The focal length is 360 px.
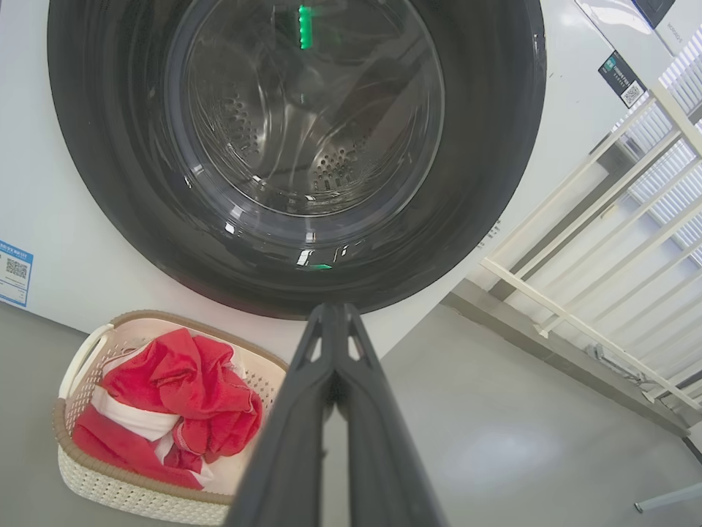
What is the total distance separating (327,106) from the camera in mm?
430

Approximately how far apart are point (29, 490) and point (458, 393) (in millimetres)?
1133

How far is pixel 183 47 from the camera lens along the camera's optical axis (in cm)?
36.5

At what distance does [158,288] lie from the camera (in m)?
0.503

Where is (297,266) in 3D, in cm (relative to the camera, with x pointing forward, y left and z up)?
(48.5, 7.2, -0.4)

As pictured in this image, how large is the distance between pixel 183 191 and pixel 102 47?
0.540 ft

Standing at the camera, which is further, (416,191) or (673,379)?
(673,379)

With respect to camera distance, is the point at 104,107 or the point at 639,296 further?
the point at 639,296

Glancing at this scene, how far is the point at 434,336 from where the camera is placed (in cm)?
137.6

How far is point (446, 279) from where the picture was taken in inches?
19.92

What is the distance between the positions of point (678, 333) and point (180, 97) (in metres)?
2.640

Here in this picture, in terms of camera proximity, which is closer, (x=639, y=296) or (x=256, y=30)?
(x=256, y=30)

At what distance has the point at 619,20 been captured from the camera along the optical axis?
1.238 feet

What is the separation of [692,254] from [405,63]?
210.1 centimetres

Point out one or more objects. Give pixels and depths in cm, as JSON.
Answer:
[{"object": "white railing", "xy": [604, 242], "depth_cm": 168.9}, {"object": "door", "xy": [487, 146], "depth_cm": 41.1}]

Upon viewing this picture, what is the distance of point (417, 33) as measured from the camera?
367mm

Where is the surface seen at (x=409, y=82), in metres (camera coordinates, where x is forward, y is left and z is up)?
(0.405, -0.065, 0.201)

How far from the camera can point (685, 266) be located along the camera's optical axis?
5.805 feet
